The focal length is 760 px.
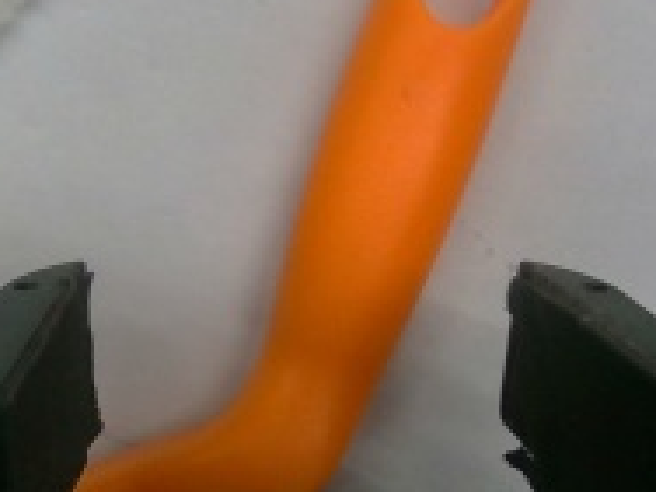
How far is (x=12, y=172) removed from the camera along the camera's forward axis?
0.428 feet

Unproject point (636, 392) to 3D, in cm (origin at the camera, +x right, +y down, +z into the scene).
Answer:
(3.0, 1.4, 7.7)

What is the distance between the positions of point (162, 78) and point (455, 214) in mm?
57

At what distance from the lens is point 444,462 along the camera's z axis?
13.6 centimetres

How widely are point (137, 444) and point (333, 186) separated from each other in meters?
0.06

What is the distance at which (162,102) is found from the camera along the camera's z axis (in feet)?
0.44

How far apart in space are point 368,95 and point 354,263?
26 millimetres

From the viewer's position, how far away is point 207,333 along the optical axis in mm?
132

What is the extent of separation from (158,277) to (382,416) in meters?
0.05

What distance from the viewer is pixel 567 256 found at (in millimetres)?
139

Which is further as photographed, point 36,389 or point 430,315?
point 430,315

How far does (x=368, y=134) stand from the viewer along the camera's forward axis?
0.396 feet

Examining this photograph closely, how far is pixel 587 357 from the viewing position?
85 millimetres

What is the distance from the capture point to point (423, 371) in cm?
13.6

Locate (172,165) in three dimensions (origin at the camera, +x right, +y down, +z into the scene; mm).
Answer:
(-28, -14, 133)

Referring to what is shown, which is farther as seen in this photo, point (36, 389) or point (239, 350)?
point (239, 350)
